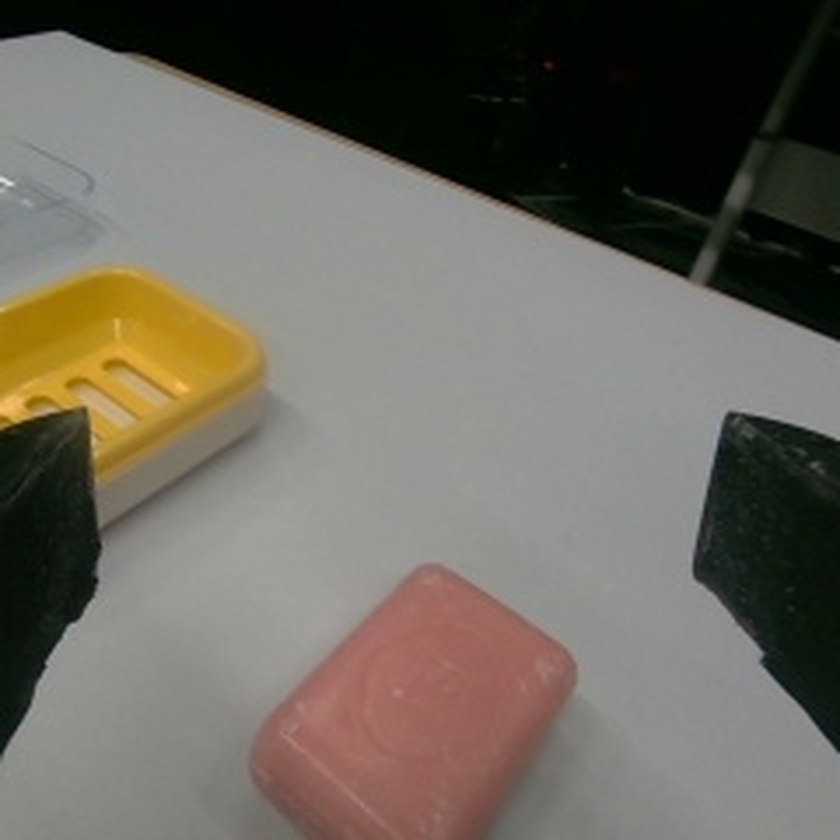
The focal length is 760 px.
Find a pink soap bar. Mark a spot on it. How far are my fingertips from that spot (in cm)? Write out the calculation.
Where the fingertips would meet: pixel (380, 463), depth ~ 11.2 cm
Pink soap bar: pixel (397, 743), depth ~ 17.3 cm
Forward = object depth - fingertip depth = 17.3 - 11.2 = 6.1 cm
Right of the fingertips ~ 0.9 cm
Down from the fingertips ~ 6.8 cm
Straight-line distance = sqrt(forward**2 + right**2 + down**2) = sqrt(6.1**2 + 0.9**2 + 6.8**2) = 9.2 cm
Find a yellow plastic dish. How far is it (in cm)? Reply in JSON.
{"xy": [106, 341], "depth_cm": 30.9}
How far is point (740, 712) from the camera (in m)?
0.223
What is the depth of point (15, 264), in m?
0.372
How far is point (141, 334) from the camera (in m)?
0.310
